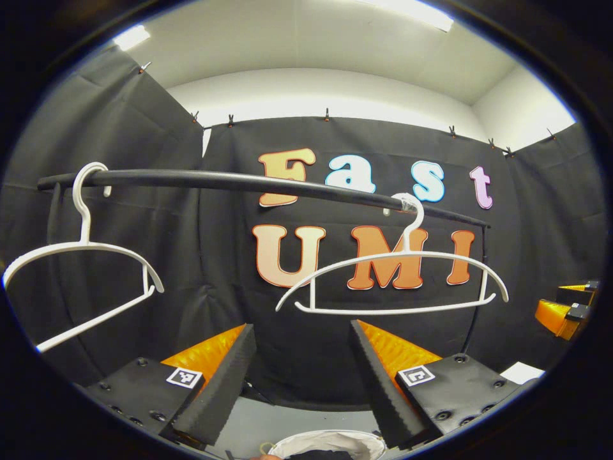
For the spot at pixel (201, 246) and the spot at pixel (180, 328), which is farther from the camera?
The spot at pixel (201, 246)
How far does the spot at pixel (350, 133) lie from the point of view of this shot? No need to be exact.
103 cm
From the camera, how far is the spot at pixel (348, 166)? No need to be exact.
99 cm
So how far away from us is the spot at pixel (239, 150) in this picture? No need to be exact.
108 cm
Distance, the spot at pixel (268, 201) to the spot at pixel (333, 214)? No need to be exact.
33 cm
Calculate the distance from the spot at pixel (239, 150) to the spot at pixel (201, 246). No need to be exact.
66 cm
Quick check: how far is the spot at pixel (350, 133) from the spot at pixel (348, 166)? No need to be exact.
26 cm
